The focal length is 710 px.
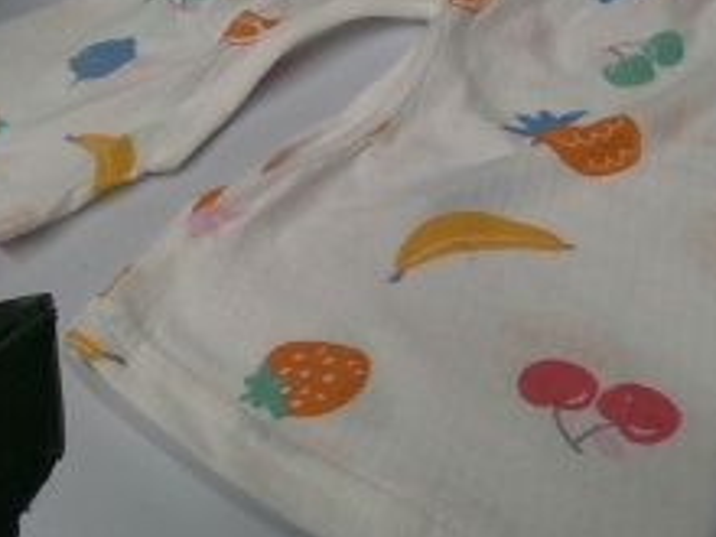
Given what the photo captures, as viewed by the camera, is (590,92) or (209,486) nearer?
(209,486)

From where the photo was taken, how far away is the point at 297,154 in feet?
0.72

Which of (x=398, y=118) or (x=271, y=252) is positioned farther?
(x=398, y=118)

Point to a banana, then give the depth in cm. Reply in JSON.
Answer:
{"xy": [476, 235], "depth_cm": 19.2}

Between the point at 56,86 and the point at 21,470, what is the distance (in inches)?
9.43

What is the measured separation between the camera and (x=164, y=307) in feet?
0.62

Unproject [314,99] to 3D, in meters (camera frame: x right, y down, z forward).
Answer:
(-0.016, -0.060, 0.249)

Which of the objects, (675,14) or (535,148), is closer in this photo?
(535,148)

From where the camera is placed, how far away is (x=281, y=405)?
6.51 inches

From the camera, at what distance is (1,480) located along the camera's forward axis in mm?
72

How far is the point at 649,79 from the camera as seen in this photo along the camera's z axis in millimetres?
227

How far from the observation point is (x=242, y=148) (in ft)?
0.78

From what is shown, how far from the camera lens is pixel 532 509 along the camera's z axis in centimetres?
14.2

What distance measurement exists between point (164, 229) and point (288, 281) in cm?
5.0

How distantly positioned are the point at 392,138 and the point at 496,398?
3.72 inches

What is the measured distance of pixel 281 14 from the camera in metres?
0.27

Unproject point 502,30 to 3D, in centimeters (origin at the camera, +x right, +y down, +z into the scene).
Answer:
(5.0, -8.3, 24.7)

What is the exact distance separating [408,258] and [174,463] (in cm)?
7.8
